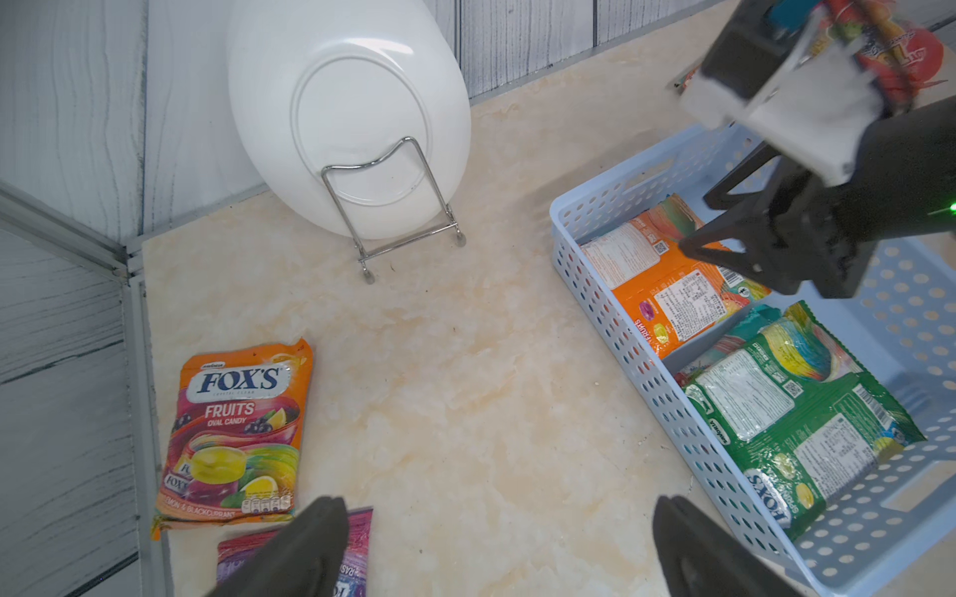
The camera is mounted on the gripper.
Prompt: Which one's nearer, the white plate or the orange bag at <230, 469>?
Response: The white plate.

Prompt: Verify: width of the orange bag at <230, 469> > 250 mm?
Response: No.

Prompt: distance from the white plate at <343, 73> to the orange bag at <230, 469>?
Response: About 329 mm.

